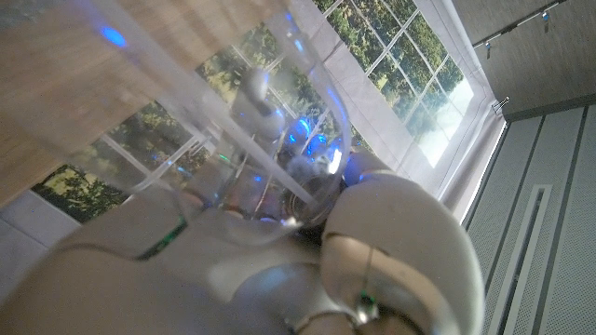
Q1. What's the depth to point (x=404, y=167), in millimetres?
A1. About 682 mm.

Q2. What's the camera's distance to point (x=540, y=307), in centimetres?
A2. Close to 92.6 cm.

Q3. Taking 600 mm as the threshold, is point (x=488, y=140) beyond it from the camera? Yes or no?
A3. yes

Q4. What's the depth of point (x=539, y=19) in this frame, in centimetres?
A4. Its depth is about 133.0 cm.

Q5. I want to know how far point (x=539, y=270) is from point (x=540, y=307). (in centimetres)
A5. About 17.0 cm apart.

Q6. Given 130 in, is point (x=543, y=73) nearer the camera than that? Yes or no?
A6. yes

